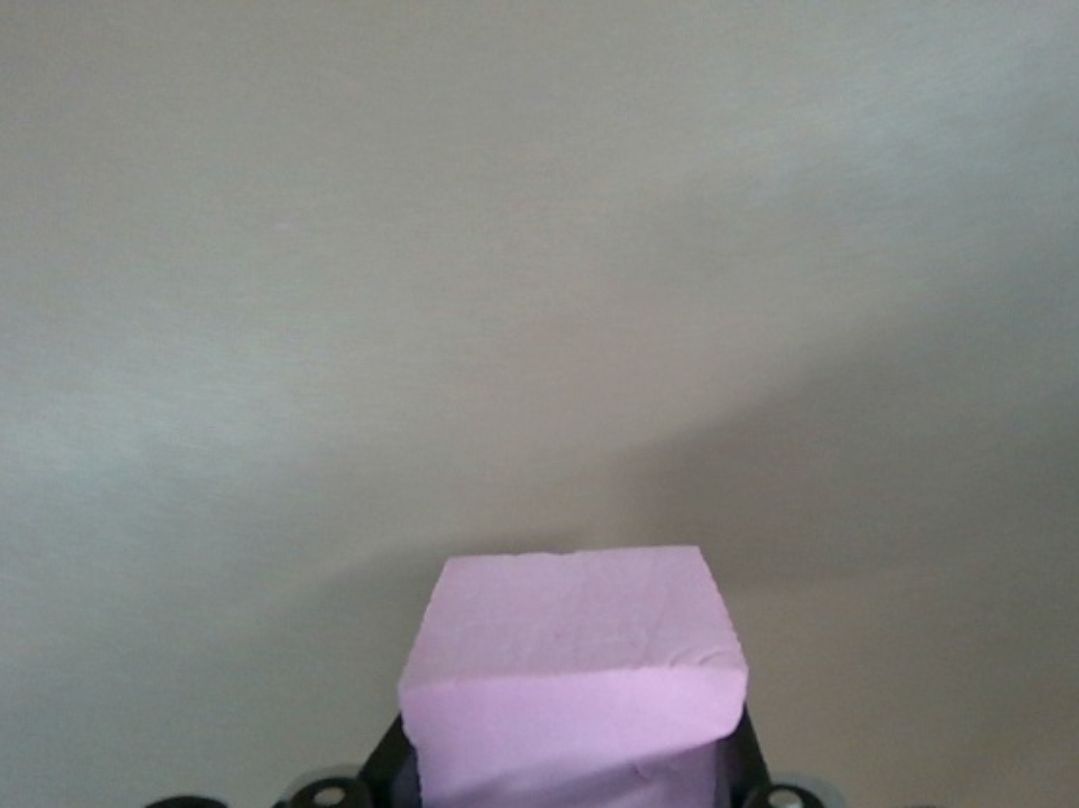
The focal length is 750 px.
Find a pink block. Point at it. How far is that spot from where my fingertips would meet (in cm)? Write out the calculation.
Where the fingertips would meet: pixel (576, 753), depth: about 16.4 cm
Pink block: pixel (572, 685), depth: about 12.9 cm
Ahead = object depth - fingertip depth = 12.9 - 16.4 = -3.5 cm
Right of the fingertips: about 0.1 cm
Down from the fingertips: about -2.5 cm
Straight-line distance = sqrt(ahead^2 + right^2 + down^2) = sqrt((-3.5)^2 + 0.1^2 + (-2.5)^2) = 4.3 cm
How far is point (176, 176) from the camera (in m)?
0.239
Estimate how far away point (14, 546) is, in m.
0.259
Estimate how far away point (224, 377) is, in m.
0.253
